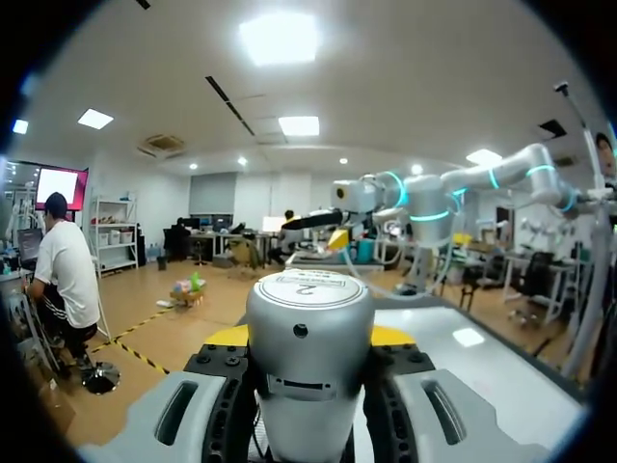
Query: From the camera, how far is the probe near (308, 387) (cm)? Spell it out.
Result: six centimetres
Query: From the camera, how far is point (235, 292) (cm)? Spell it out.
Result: two hundred seventy-eight centimetres
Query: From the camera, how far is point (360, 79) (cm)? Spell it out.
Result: one hundred seventy centimetres
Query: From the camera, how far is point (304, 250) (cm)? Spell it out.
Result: one hundred seventy centimetres
